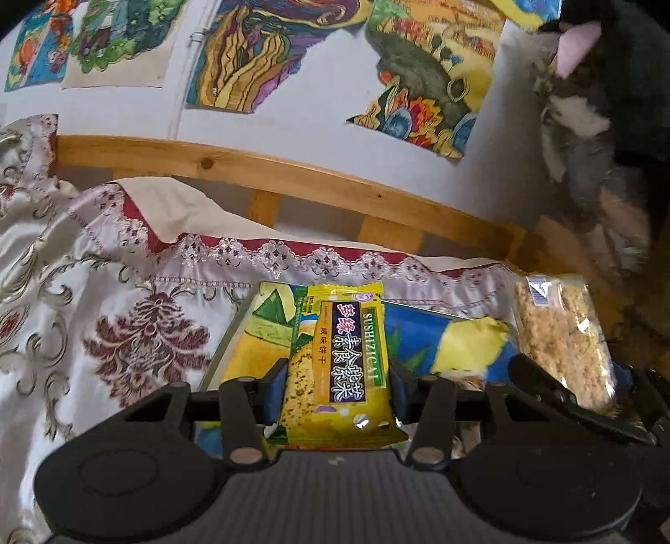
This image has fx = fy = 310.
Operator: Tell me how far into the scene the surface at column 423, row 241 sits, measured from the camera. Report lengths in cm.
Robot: I'd say 55.0 centimeters.
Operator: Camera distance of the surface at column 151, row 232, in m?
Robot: 0.346 meters from the camera.
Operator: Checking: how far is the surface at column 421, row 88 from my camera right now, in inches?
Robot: That's 18.1 inches.
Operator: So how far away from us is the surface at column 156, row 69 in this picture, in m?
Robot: It's about 0.369 meters away.
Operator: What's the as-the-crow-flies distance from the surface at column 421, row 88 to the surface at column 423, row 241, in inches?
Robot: Estimated: 11.4 inches.
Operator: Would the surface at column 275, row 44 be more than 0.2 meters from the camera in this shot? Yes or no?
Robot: yes
